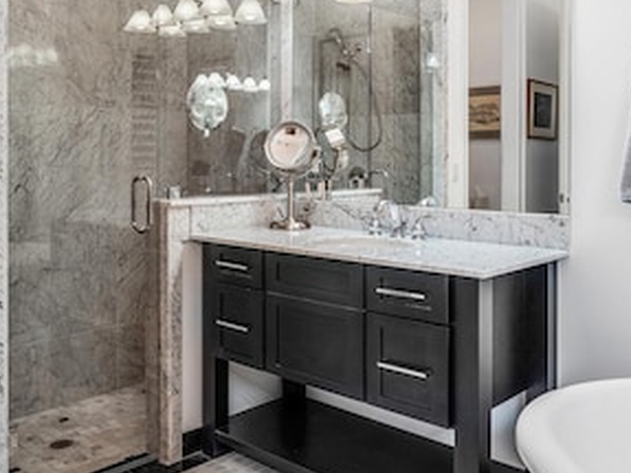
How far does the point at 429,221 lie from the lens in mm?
2657

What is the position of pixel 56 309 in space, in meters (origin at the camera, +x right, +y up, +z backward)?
(-1.08, -0.29, -2.87)

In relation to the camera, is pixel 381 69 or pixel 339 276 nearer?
pixel 339 276

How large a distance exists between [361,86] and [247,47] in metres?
0.59

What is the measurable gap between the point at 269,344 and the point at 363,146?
3.13ft

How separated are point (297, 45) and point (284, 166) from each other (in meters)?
0.62

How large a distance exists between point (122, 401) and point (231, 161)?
1.15 m

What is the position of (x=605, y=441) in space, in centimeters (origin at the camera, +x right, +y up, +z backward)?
(66, -46, -167)

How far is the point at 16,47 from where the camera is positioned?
2.53 m

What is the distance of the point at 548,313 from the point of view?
231 cm

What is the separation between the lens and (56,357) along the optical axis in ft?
9.62

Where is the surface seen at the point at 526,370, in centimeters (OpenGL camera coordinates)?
(64, -40, -221)

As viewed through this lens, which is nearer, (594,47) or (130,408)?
(594,47)

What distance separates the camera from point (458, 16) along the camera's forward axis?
2517 millimetres

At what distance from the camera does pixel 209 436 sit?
279cm

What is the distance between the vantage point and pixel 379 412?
2.83 meters

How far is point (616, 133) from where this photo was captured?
84.7 inches

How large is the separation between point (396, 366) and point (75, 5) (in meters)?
1.98

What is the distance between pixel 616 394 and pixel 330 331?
87 centimetres

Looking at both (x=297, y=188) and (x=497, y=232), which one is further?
(x=297, y=188)

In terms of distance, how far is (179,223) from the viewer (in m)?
2.68
